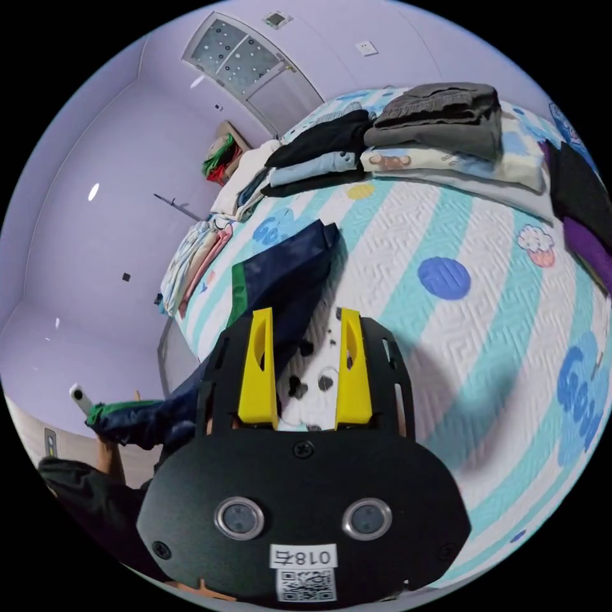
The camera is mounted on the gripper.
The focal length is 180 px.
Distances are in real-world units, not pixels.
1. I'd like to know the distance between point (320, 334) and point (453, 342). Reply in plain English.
The Euclidean distance from point (320, 334) to point (453, 342) measures 17.2 cm.
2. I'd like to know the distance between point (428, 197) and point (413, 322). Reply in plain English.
The Euclidean distance from point (428, 197) to point (413, 322) measures 21.5 cm.
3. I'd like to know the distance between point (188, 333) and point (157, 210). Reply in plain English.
The Euclidean distance from point (188, 333) to point (157, 210) measures 211.3 cm.
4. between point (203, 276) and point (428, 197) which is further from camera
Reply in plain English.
Of point (203, 276) and point (428, 197), the more distant from the viewpoint is point (203, 276).
